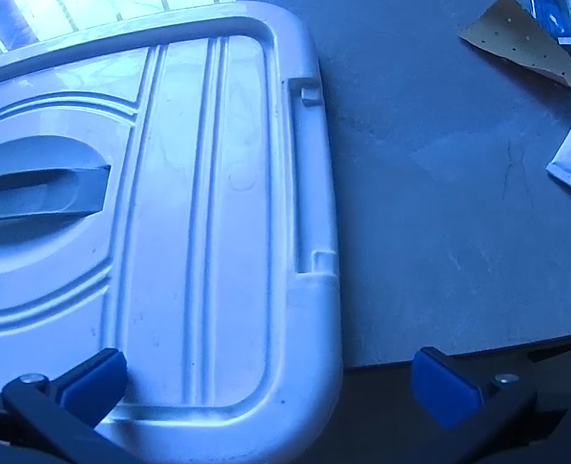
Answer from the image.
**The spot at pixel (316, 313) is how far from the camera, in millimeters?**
141 mm.

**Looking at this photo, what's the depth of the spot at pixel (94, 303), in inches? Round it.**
6 in.

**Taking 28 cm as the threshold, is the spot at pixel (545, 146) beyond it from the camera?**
No.

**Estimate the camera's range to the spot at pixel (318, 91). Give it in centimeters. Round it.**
18 cm.

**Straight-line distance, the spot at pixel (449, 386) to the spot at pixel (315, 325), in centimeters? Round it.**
5 cm.

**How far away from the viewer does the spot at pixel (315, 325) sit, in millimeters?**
139 mm.

